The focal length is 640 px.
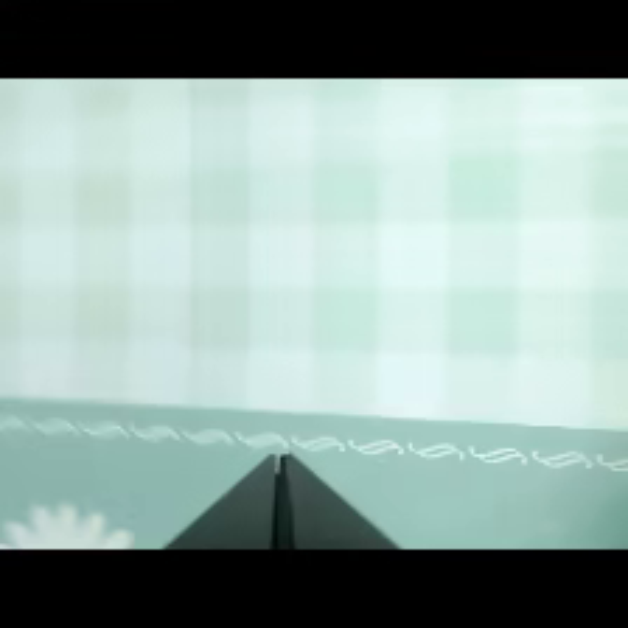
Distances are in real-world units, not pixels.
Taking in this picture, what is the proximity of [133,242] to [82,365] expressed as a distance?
0.087m

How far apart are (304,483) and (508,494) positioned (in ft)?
0.835

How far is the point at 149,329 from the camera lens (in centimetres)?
41.2

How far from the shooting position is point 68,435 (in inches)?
16.72

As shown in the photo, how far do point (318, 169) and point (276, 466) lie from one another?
25.0cm

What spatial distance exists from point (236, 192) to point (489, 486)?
235 millimetres

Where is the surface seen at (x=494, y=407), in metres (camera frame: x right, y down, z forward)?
(0.130, 0.035, 0.376)

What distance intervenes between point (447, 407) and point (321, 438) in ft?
0.255

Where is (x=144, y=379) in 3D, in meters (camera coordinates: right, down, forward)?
(-0.083, 0.020, 0.414)

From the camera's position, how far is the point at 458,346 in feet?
1.236

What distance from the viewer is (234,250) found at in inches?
15.75

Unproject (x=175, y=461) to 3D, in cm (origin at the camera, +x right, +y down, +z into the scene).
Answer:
(-6.2, 7.2, 41.2)

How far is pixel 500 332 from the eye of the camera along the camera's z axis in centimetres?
37.2

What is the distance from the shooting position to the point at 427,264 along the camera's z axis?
37.8cm

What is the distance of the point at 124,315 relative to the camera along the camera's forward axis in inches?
16.34

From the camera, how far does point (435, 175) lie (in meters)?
0.375

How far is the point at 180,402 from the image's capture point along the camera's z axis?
1.344 ft

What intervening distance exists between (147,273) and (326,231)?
0.118 meters
